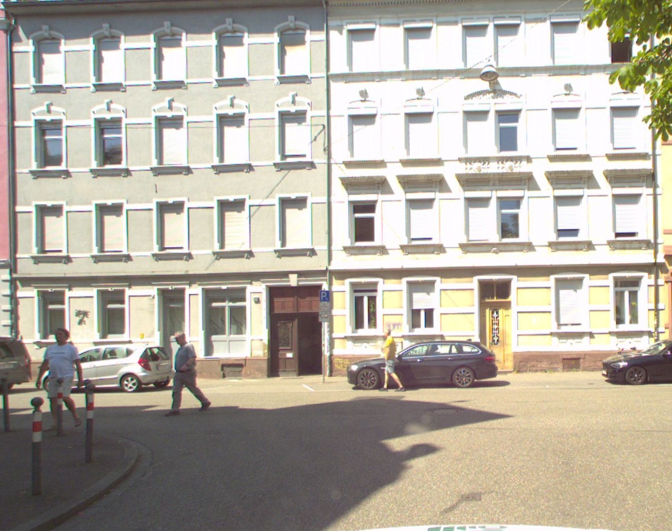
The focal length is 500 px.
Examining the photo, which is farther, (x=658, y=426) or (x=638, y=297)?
(x=638, y=297)

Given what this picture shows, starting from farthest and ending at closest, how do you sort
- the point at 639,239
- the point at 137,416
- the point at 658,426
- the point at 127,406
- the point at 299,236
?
the point at 299,236
the point at 639,239
the point at 127,406
the point at 137,416
the point at 658,426

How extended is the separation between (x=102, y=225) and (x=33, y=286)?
3.76m

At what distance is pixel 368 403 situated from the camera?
11.5 metres

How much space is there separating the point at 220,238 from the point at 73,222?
6233 mm

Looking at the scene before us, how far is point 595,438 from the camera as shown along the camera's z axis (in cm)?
628

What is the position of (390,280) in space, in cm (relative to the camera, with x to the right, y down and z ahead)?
(231, 59, 2070)

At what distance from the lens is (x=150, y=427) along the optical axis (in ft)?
34.6

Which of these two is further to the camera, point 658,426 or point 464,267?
point 464,267

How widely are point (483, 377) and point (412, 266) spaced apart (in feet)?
22.2

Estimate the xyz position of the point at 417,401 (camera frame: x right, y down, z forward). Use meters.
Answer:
(1.90, 3.13, 11.41)

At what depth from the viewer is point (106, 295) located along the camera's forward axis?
24.2m

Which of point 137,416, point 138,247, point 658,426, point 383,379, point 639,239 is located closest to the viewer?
point 658,426

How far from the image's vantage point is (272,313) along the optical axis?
22.0m

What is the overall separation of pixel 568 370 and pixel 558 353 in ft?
2.49

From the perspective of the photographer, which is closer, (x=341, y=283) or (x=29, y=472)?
(x=29, y=472)

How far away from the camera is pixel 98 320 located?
945 inches

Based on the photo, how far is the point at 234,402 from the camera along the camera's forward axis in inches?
532

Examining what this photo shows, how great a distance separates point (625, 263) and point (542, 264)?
332 centimetres

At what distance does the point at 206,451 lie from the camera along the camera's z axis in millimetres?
7671

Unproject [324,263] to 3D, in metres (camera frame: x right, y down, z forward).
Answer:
(-0.31, -0.05, 21.54)

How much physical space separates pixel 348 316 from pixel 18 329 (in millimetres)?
14091

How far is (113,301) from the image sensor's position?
80.1ft
